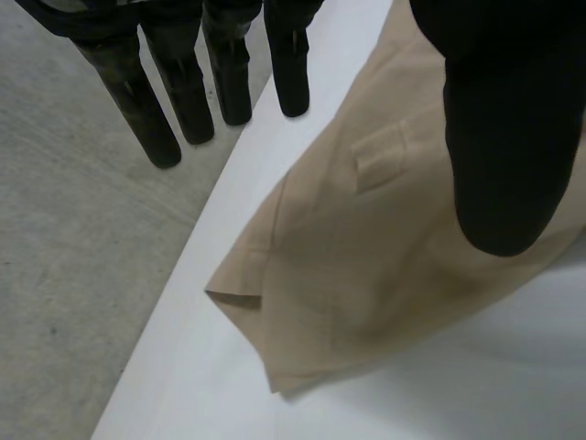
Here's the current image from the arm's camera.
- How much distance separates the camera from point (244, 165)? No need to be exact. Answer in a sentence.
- The z-distance from the camera to point (244, 165) is 51 cm.
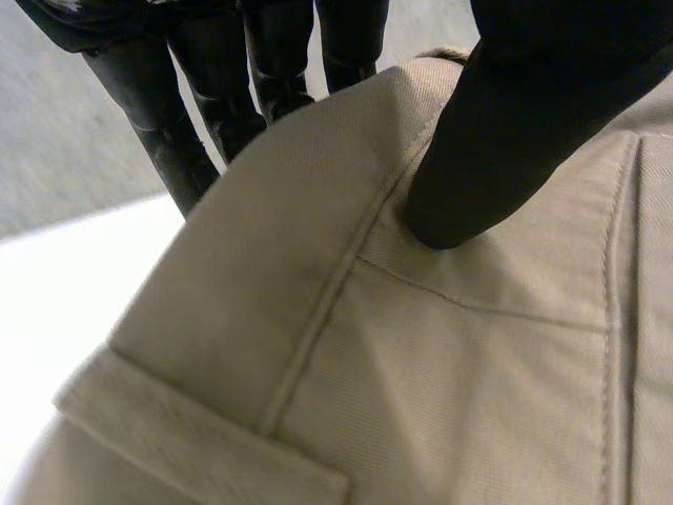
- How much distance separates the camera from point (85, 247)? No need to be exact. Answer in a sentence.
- The z-distance from the camera to point (85, 247) is 37 cm.
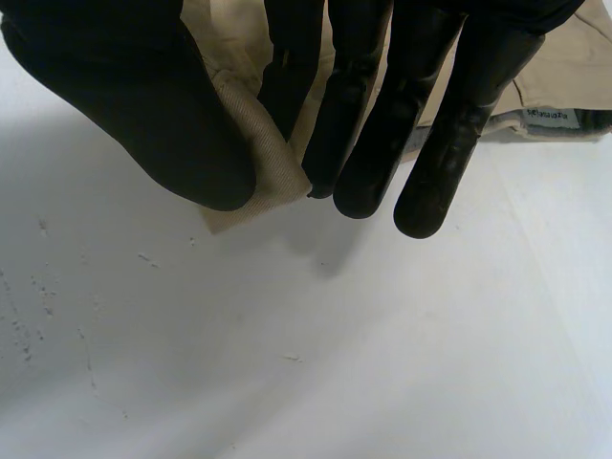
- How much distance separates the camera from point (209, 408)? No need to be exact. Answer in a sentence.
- The z-distance from the camera to point (209, 408) is 13 cm.
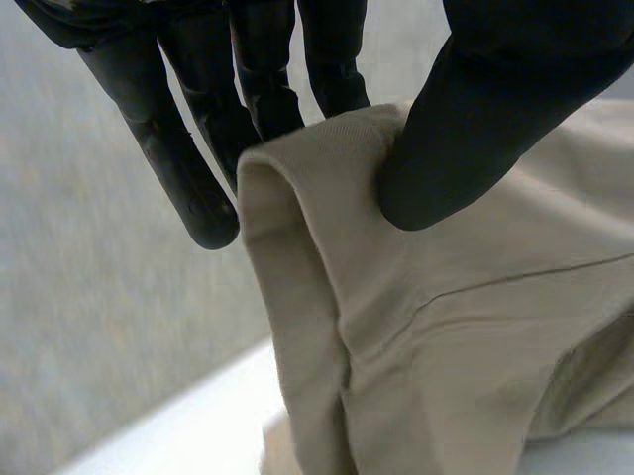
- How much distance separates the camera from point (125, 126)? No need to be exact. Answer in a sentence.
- The z-distance from the camera to point (125, 126) is 65 cm.
